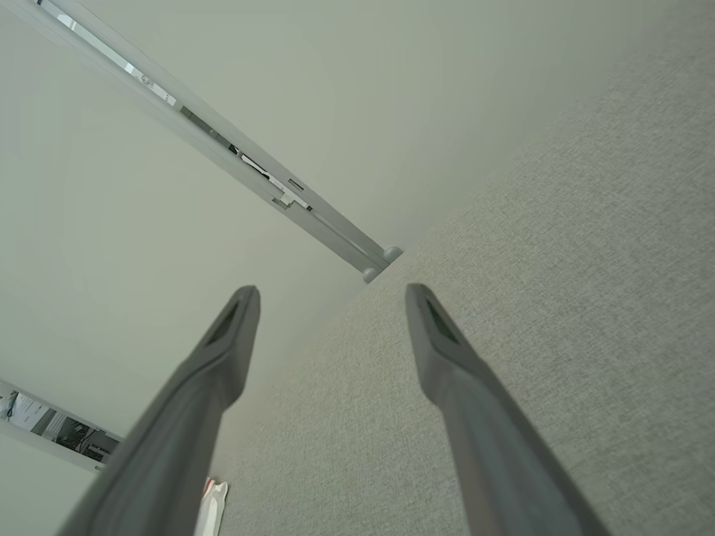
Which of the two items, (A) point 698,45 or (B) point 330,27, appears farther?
(B) point 330,27

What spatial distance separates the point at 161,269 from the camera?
32.25 inches

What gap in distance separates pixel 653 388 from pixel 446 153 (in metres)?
0.602

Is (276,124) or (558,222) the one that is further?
(276,124)

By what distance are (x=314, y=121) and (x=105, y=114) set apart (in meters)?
0.402

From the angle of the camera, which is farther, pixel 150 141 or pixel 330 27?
pixel 150 141

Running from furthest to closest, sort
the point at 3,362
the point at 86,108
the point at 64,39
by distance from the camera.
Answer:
the point at 3,362 > the point at 86,108 > the point at 64,39

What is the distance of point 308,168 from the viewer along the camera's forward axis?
718 mm

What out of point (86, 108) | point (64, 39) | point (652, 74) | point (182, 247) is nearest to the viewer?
point (652, 74)

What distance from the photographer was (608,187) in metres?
0.262

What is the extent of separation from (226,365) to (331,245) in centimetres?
72.3

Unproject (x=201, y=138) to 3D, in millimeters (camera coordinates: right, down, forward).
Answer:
(-299, -249, 681)

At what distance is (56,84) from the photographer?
0.619 m

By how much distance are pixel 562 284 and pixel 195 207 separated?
703mm

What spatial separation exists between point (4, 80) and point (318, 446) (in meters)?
0.860

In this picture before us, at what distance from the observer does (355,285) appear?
0.851 meters

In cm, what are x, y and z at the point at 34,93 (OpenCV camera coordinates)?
(-61.1, -33.3, 62.4)

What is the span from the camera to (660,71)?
0.299 metres

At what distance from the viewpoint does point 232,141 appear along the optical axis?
0.687 meters

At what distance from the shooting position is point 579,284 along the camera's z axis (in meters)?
0.235

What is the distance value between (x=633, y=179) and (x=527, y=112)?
49.9 cm

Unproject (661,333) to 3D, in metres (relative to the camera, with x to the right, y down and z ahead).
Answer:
(0.144, 0.031, 0.186)

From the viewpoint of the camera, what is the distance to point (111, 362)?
95.3cm
